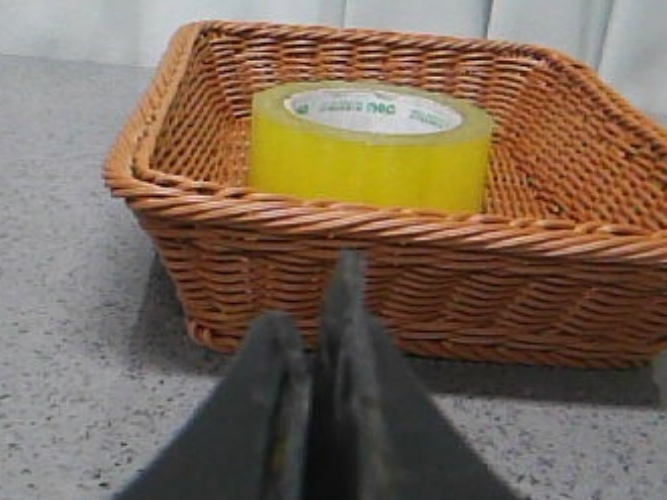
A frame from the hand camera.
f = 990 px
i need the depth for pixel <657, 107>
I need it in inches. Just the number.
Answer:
32.4
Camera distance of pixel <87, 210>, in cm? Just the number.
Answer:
47.4
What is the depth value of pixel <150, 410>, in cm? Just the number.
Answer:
32.0
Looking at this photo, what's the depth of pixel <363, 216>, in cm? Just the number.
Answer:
31.1
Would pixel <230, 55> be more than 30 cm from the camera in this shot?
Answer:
yes
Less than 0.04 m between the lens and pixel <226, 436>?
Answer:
no
